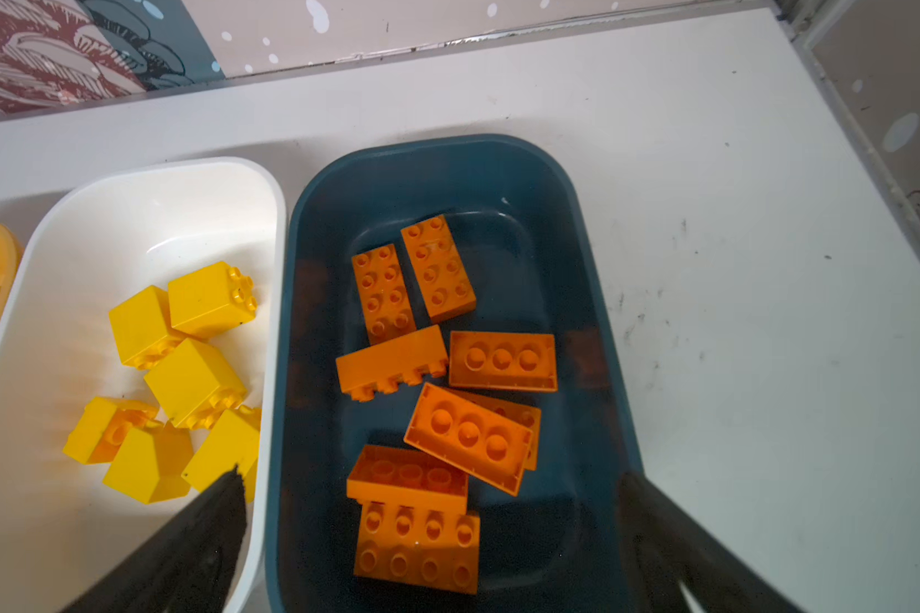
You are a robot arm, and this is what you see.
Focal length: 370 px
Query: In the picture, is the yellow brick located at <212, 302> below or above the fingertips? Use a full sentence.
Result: The yellow brick located at <212, 302> appears above the fingertips in the picture.
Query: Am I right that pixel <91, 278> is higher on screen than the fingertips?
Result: Yes.
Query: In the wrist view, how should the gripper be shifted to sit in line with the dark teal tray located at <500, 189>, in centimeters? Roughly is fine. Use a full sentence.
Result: To line the gripper up with the dark teal tray located at <500, 189>, it should move 5 cm to the right and 2 cm up.
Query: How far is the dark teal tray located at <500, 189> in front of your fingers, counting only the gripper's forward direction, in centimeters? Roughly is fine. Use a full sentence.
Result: Counting only the direction the gripper points, the dark teal tray located at <500, 189> is ahead of the jaw tips by 19 cm.
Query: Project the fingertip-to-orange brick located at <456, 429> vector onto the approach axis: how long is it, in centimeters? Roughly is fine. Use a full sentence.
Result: Moving straight along its axis, the tool tip reaches the level of the orange brick located at <456, 429> after 9 cm.
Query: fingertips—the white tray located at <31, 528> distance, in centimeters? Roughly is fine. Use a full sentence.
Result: The white tray located at <31, 528> is located 26 cm from the end effector's fingertips.
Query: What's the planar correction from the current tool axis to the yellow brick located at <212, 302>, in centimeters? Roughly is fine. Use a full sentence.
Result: Aligning the claw with the yellow brick located at <212, 302> in gripper coordinates takes 14 cm to the left and 3 cm down.
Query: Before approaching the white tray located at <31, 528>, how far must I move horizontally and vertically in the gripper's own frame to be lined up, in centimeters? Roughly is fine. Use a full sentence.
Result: The sideways and vertical offset from the gripper's axis to the white tray located at <31, 528> is 22 cm to the left and 12 cm down.
